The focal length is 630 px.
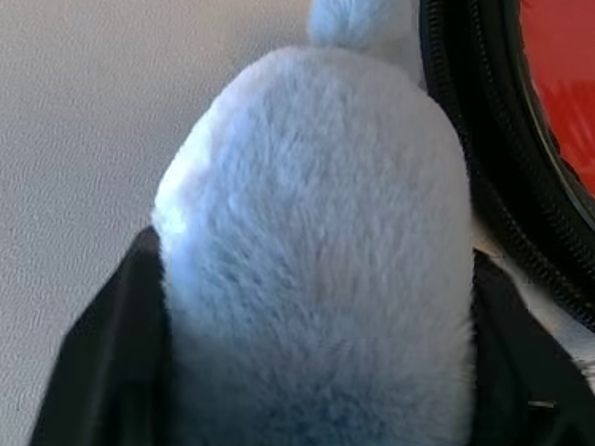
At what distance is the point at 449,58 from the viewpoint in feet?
0.58

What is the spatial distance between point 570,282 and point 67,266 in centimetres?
12.7

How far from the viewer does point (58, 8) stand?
158 millimetres

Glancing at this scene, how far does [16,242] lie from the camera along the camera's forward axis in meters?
0.14

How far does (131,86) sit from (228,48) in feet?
0.09

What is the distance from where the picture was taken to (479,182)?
0.17 metres

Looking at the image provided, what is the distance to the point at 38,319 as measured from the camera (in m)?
0.14

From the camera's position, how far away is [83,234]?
0.484 feet

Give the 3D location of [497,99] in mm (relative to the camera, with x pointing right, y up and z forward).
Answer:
(52, 33, 169)

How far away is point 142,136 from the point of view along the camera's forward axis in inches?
6.12

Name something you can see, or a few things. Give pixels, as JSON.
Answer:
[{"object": "grey plush charm", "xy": [322, 225]}]

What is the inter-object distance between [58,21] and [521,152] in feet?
0.41

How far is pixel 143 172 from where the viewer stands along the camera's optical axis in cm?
15.4

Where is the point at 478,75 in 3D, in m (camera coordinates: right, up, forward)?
(0.048, 0.040, 0.173)
